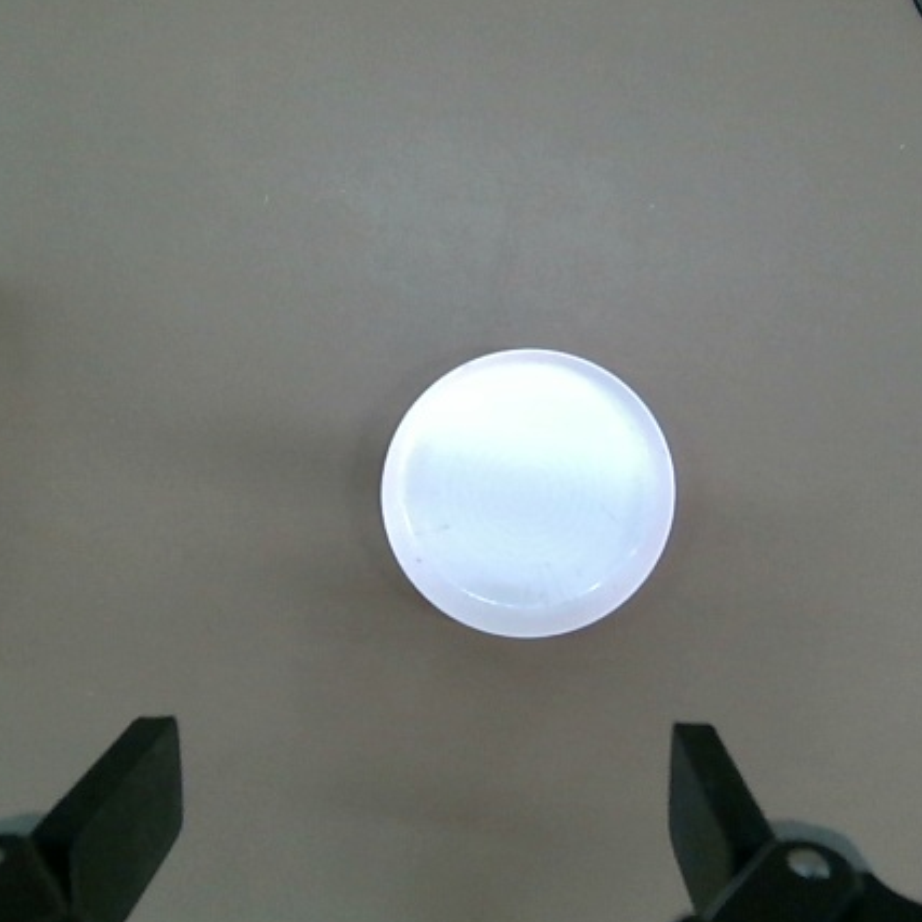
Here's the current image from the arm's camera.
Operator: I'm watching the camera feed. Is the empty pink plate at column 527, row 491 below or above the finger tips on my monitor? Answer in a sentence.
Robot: The empty pink plate at column 527, row 491 appears above the finger tips in the picture.
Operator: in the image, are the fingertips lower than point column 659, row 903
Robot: No.
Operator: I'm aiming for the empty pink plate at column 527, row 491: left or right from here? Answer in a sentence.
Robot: To line up with the empty pink plate at column 527, row 491, the gripper must shift right.
